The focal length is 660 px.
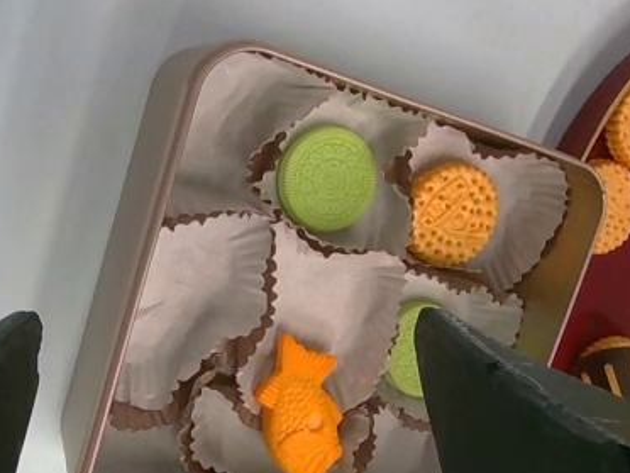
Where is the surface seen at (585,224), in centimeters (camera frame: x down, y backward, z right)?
(-0.5, -29.4, 11.3)

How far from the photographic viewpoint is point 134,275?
21.0 centimetres

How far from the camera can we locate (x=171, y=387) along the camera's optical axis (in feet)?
0.846

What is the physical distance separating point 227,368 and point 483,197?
0.139 metres

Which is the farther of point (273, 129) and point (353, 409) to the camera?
point (353, 409)

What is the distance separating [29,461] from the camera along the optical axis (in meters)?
0.262

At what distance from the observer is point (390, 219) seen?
0.289 m

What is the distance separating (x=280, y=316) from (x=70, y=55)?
138mm

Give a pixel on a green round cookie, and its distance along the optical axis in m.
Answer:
[329,177], 0.280 m

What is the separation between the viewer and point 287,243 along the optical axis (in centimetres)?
26.9

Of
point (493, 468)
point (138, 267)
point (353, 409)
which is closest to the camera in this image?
point (493, 468)

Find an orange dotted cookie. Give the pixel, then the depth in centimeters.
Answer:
[451,211], 30.7 centimeters

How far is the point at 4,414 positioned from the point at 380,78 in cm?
21.9

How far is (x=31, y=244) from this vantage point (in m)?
0.244

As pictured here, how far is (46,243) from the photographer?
0.807ft

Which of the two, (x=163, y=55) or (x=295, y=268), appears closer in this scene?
(x=163, y=55)

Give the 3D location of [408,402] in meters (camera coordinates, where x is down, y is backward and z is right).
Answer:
(0.077, -0.313, 0.043)

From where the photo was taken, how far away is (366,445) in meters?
0.295

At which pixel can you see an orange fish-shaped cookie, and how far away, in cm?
[300,411], 28.2 cm

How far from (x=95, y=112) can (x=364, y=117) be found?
0.365ft

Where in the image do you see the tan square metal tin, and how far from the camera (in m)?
(110, 358), 0.213 m
